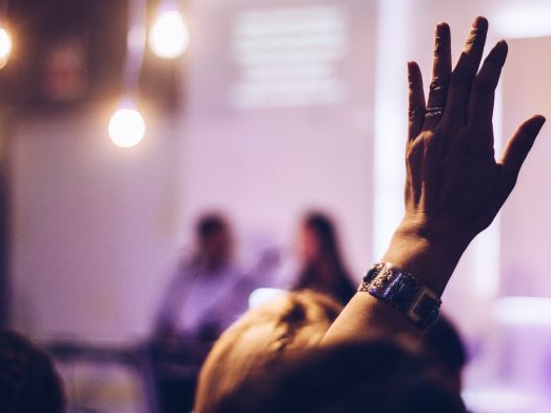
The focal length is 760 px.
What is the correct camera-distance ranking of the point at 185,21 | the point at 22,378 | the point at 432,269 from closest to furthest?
1. the point at 432,269
2. the point at 22,378
3. the point at 185,21

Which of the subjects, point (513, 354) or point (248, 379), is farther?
point (513, 354)

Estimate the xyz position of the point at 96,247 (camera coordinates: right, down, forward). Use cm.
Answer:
(-160, 36, 678)

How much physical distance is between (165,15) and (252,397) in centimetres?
285

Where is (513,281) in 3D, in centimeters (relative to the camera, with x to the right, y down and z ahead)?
(159, 50, 506)

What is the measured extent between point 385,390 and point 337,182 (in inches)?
208

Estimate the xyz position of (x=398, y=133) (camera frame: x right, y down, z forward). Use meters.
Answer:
(0.92, -0.55, 5.67)

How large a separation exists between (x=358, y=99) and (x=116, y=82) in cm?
224

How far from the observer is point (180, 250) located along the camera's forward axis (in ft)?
20.8

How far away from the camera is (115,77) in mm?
6653

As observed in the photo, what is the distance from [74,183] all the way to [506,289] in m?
3.90

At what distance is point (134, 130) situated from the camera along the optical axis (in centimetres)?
365

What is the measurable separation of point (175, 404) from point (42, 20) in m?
4.03

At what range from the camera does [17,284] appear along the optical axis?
705cm

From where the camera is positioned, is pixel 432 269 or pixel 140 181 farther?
pixel 140 181

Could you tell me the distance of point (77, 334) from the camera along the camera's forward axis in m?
6.71

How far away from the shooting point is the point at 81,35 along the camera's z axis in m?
6.72

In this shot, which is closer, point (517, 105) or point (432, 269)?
point (432, 269)

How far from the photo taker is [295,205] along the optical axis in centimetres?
598

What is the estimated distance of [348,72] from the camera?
19.0ft

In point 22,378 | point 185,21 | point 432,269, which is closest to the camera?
point 432,269

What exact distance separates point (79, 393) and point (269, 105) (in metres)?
3.01

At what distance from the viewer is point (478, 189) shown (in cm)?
79
